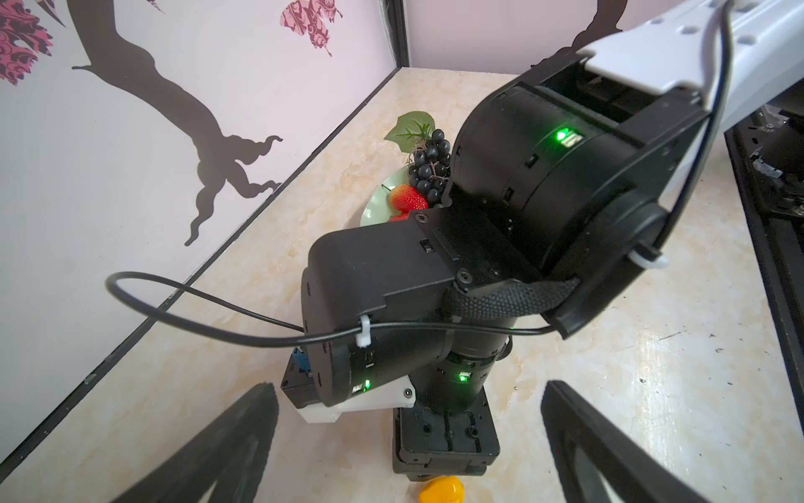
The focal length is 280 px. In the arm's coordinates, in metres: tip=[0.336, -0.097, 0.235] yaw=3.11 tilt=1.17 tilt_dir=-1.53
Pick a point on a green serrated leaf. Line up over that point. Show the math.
Green serrated leaf: pixel (414, 126)
Where the gripper would land: (435, 442)
Offset right in the picture ~ -0.002 m
Offset up in the picture ~ 0.362 m
Picture right, in the arm's axes = (cos(yaw), sin(yaw)) = (cos(3.11), sin(3.11)) = (-1.000, 0.032)
Picture up, in the arm's axes = (-sin(yaw), cos(yaw)) = (-0.032, -1.000)
Move = offset right * picture right + offset up * picture up = -0.002 * (-1.000, 0.032) + 0.362 * (-0.032, -1.000) = (-0.010, -0.362) m
New position = tip + move = (0.336, -0.097) + (-0.010, -0.362) = (0.326, -0.459) m
Length of the move = sqrt((-0.010)**2 + (-0.362)**2) = 0.362 m
Lined up before moving (within 0.02 m)? 0.362 >= 0.02, so no
